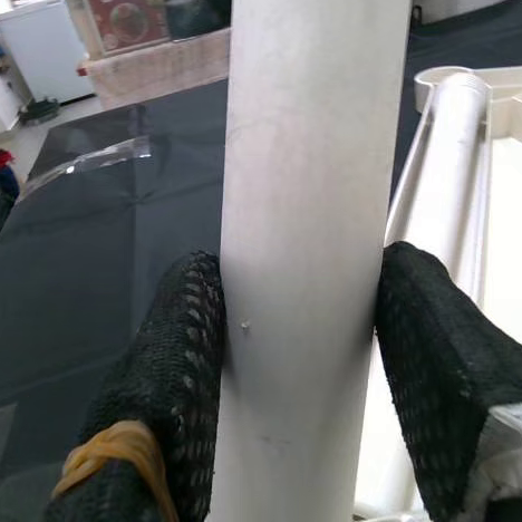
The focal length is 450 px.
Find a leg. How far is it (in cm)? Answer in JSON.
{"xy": [311, 154], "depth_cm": 7.5}
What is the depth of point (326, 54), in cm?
7.3
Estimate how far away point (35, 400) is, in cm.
29.4
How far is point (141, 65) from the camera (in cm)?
111.9
